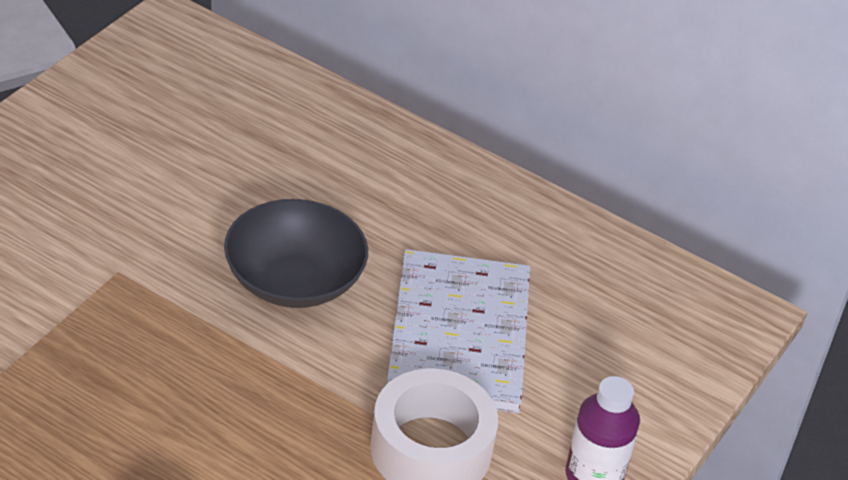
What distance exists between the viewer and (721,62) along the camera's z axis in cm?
186.9

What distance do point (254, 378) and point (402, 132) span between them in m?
0.39

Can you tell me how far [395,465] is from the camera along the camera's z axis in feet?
5.28

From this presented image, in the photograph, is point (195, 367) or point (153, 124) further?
point (153, 124)

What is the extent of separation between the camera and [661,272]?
186.3cm

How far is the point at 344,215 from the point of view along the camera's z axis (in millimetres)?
1815

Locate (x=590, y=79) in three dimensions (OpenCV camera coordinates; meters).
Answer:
(0.179, -0.173, 1.980)

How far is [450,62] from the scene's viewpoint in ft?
6.84

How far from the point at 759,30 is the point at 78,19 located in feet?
6.58

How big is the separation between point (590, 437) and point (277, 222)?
41.5 centimetres

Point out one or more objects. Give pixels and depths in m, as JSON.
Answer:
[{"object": "bowl", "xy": [296, 252], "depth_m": 1.825}]

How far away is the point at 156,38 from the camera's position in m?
2.05

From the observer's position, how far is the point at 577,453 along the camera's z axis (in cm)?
162.4

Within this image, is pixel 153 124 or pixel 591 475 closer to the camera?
pixel 591 475

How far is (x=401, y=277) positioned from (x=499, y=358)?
0.449 ft

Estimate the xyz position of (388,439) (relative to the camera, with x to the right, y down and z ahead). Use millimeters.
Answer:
(-31, 174, 1603)

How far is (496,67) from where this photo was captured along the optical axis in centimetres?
204.8

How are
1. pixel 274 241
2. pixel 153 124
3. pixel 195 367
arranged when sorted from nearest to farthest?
pixel 195 367
pixel 274 241
pixel 153 124
